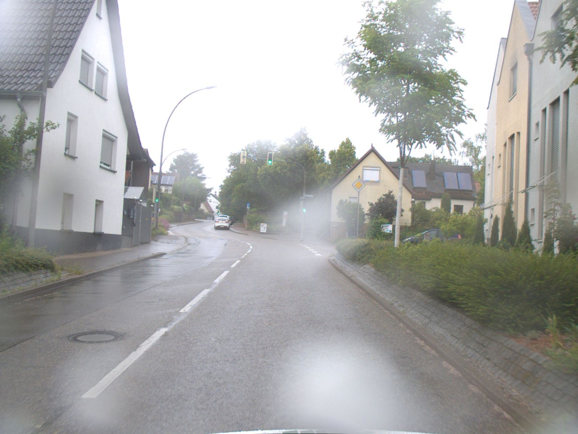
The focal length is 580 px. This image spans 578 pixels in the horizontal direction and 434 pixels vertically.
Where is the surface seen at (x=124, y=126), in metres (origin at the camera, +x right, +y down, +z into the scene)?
(-6.32, -3.33, 22.58)

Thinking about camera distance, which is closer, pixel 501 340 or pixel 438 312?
pixel 501 340

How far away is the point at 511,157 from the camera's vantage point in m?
23.5

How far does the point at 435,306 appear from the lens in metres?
8.51

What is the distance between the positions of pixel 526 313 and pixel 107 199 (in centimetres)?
1759

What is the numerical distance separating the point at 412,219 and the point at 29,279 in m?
40.6

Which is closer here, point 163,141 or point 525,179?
point 525,179

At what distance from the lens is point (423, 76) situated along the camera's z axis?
14697 millimetres

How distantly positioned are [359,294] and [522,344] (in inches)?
244

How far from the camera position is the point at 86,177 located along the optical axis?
63.1 ft

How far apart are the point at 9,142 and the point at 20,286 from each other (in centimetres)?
474

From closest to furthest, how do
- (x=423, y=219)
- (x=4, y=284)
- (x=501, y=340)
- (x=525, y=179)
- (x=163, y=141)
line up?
(x=501, y=340) → (x=4, y=284) → (x=525, y=179) → (x=163, y=141) → (x=423, y=219)

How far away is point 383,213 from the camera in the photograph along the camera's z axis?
46.0 meters

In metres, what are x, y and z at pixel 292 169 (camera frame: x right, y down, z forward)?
(0.42, -5.12, 66.02)

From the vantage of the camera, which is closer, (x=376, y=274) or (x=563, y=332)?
(x=563, y=332)

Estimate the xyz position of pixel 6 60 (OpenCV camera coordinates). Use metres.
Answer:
(-7.87, -4.14, 16.35)

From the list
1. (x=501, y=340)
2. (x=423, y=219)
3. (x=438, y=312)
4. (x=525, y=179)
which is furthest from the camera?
(x=423, y=219)

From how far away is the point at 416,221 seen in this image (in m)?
44.5

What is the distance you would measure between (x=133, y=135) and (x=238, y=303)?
48.5ft

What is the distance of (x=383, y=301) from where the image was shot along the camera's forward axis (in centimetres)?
1053

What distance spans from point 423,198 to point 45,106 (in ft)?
135

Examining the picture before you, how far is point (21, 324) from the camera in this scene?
1168 cm

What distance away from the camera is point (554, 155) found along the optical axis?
58.8 ft
